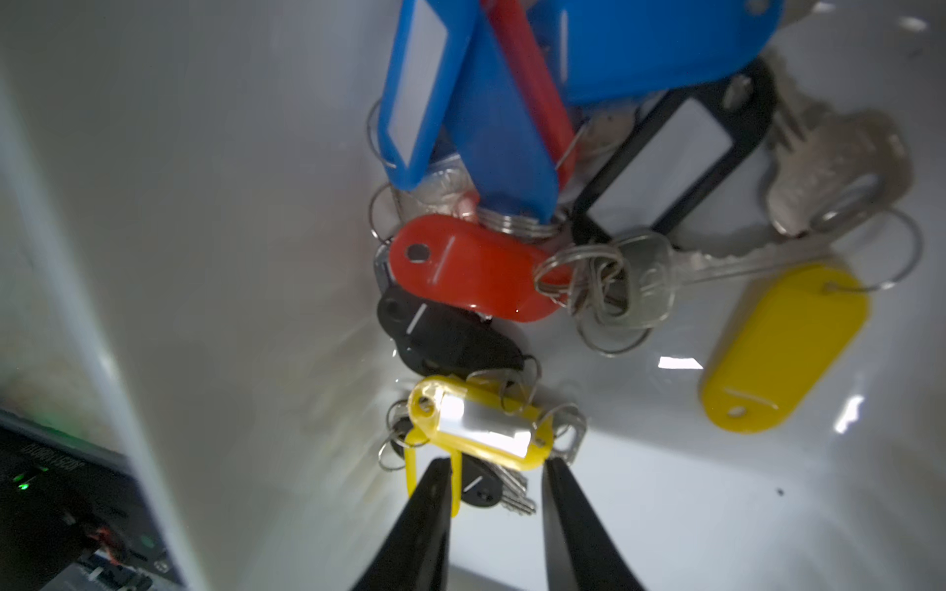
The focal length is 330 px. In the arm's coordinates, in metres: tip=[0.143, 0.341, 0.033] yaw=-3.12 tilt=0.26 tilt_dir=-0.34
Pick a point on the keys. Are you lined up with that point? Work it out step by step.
Keys: pixel (476, 266)
Going straight down, the gripper lands at: (494, 446)
Gap right in the picture ≈ -0.004 m
Gap up in the picture ≈ 0.058 m
Picture right, in the arm's axes = (cos(yaw), sin(yaw)) = (cos(-3.12), sin(-3.12)) = (-1.000, -0.022)
Picture up, in the arm's axes = (-sin(yaw), cos(yaw)) = (0.022, -1.000)
Move = gap right × picture right + gap up × picture up = -0.004 × (-1.000, -0.022) + 0.058 × (0.022, -1.000) = (0.005, -0.058) m
Goal = tip + move = (0.143, 0.341) + (0.005, -0.058) = (0.148, 0.283) m
Length of the move = √(0.005² + (-0.058)²) = 0.058 m
Lined up (within 0.02 m)? 0.058 ≥ 0.02, so no
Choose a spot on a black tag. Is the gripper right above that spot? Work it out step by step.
Black tag: pixel (481, 489)
Going straight down, the gripper lands at: (494, 446)
Gap right in the picture ≈ -0.006 m
Gap up in the picture ≈ -0.029 m
Picture right, in the arm's axes = (cos(yaw), sin(yaw)) = (cos(-3.12), sin(-3.12)) = (-1.000, -0.022)
Picture up, in the arm's axes = (-sin(yaw), cos(yaw)) = (0.022, -1.000)
Move = gap right × picture right + gap up × picture up = -0.006 × (-1.000, -0.022) + (-0.029) × (0.022, -1.000) = (0.005, 0.029) m
Goal = tip + move = (0.143, 0.341) + (0.005, 0.029) = (0.148, 0.370) m
Length of the move = √(0.005² + 0.029²) = 0.029 m
Lined up (within 0.02 m)? 0.029 ≥ 0.02, so no
